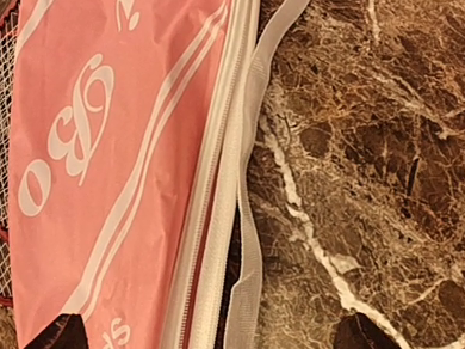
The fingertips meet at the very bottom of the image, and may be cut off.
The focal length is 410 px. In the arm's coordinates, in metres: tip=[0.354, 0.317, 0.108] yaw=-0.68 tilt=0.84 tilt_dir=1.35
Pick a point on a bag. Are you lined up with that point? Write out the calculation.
Bag: pixel (142, 80)
Going straight down, the gripper lands at: (304, 294)
Gap right in the picture ~ -0.079 m
Gap up in the picture ~ 0.111 m
Picture right, in the arm's axes = (cos(yaw), sin(yaw)) = (cos(-0.68), sin(-0.68)) = (0.778, -0.629)
Picture up, in the arm's axes = (-sin(yaw), cos(yaw)) = (0.629, 0.778)
Move = gap right * picture right + gap up * picture up = -0.079 * (0.778, -0.629) + 0.111 * (0.629, 0.778) = (0.008, 0.136) m
Goal = tip + move = (0.354, 0.317) + (0.008, 0.136) = (0.362, 0.453) m
Length of the move = sqrt(0.008**2 + 0.136**2) = 0.136 m
Lined up (within 0.02 m)? 0.136 >= 0.02, so no
